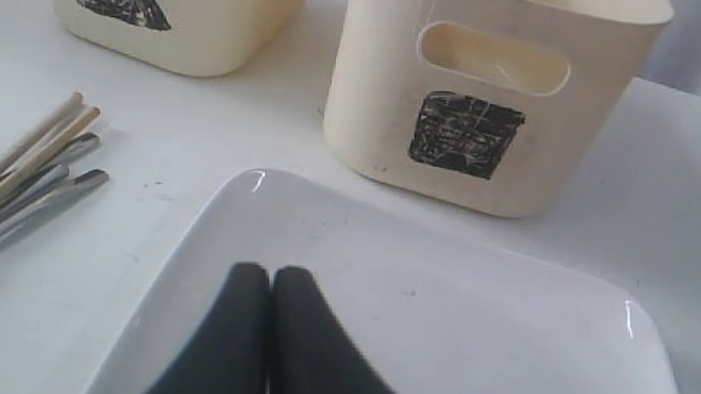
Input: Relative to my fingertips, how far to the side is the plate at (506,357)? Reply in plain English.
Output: Close to 11.8 cm to the right.
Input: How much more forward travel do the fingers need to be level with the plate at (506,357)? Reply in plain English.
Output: That'd be 19.1 cm.
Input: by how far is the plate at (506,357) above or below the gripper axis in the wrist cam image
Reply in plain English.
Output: 15.8 cm down relative to the gripper axis.
